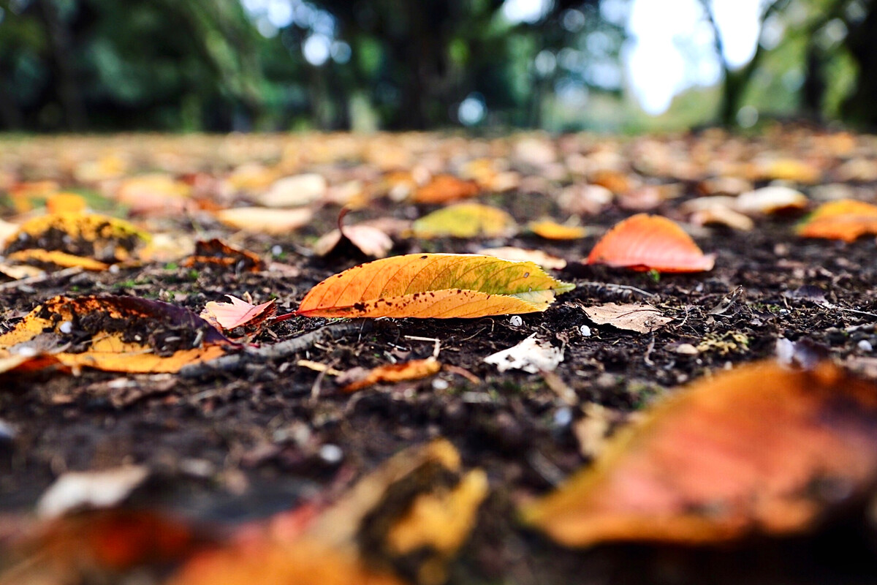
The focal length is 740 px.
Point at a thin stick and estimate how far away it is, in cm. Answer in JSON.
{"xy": [269, 350], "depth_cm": 21.7}
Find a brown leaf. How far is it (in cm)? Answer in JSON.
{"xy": [390, 374], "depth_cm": 20.4}
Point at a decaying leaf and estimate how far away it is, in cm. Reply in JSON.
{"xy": [433, 288], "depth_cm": 23.1}
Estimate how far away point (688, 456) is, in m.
0.145
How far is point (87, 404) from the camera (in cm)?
19.0
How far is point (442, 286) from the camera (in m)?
0.231
